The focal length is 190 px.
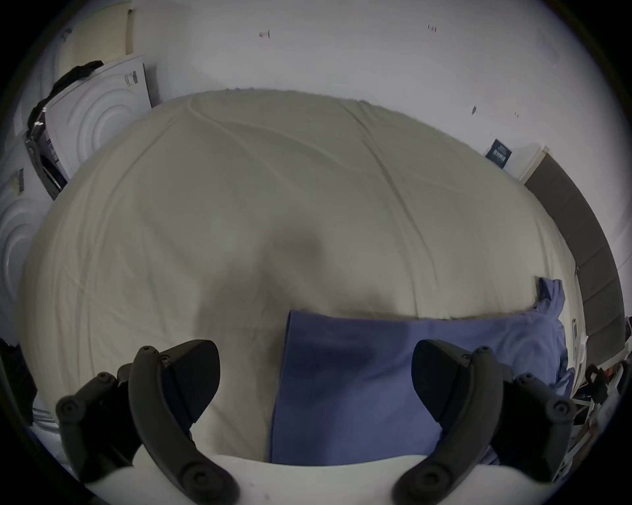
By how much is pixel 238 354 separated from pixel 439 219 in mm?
258

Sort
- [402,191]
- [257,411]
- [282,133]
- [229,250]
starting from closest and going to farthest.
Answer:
1. [257,411]
2. [229,250]
3. [402,191]
4. [282,133]

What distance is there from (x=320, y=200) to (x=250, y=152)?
12.1cm

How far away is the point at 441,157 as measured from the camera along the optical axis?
330 mm

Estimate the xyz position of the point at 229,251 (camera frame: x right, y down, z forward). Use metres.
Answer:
(-0.070, -0.001, 0.140)

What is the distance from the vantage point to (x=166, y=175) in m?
0.17

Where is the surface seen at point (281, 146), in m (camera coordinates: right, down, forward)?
(-0.048, -0.145, 0.225)

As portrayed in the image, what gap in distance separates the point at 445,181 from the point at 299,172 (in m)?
0.26

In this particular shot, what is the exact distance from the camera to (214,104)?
1.046 ft

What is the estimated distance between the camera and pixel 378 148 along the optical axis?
0.27 metres

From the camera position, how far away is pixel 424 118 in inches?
24.12

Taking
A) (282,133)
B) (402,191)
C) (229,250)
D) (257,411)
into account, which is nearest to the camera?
(257,411)

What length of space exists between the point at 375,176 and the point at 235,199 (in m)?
0.17

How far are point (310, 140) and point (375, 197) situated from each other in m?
0.14

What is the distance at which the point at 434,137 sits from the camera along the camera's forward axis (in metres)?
0.43

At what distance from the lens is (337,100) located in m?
0.44

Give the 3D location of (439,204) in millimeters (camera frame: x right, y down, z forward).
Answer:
(173, -68, 221)

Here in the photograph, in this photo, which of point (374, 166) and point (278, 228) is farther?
point (374, 166)

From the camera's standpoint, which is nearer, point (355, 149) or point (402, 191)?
point (402, 191)

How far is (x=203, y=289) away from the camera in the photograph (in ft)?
0.40

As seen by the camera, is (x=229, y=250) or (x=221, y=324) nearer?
(x=221, y=324)

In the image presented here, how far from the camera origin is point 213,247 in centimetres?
13.9

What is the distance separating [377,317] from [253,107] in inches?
17.86
